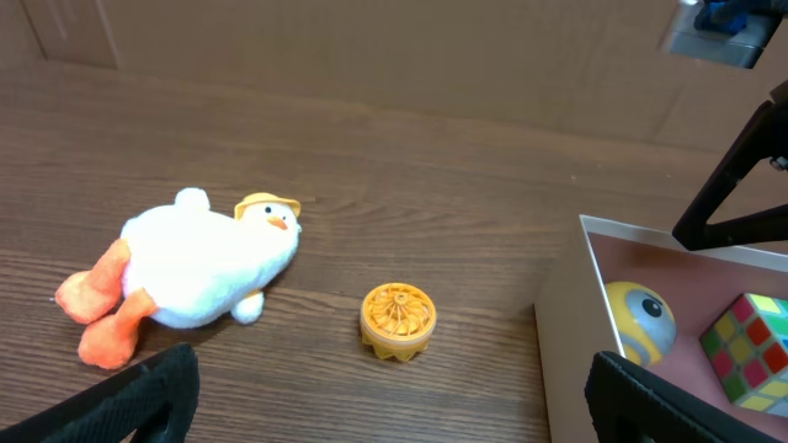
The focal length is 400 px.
- The round yellow lattice toy located at (398, 308) width?
- 49 mm
- Tell which is farther away: the white plush duck or the round yellow lattice toy located at (398, 308).
- the round yellow lattice toy
- camera to the yellow-and-blue ball distance pls
- 251 mm
